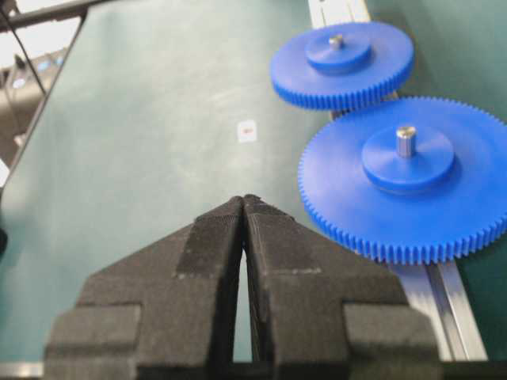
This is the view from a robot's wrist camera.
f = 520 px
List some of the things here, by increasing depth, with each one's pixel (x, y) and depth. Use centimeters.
metal rail: [438, 291], 32.2 cm
blue plastic gear: [447, 201], 32.6 cm
blue plastic gear: [352, 66], 43.0 cm

